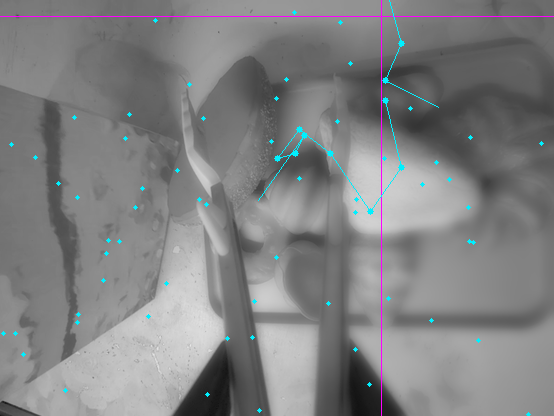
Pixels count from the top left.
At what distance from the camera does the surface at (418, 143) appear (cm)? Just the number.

19.0

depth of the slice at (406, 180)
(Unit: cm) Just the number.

19.9

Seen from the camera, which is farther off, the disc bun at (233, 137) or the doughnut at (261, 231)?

doughnut

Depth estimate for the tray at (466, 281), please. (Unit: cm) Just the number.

25.1

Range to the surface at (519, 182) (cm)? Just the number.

20.8

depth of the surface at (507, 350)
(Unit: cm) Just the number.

24.6

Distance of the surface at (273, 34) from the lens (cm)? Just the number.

29.0

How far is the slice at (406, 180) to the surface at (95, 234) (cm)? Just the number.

27.9

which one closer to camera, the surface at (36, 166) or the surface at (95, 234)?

surface at (36, 166)

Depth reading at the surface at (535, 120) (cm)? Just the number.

20.6

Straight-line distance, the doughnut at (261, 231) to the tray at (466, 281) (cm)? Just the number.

23.9

